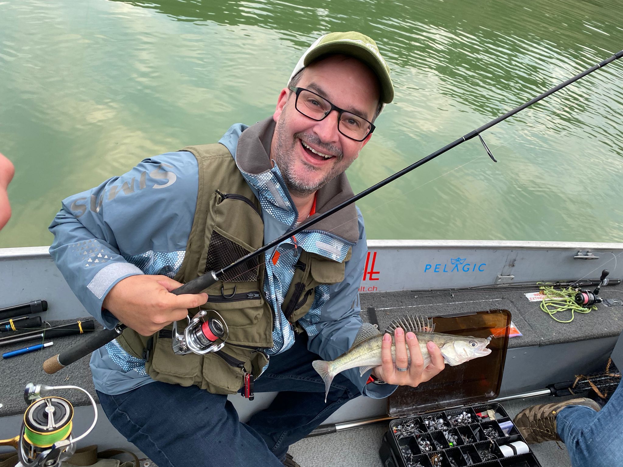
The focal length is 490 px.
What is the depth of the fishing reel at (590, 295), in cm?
121.6
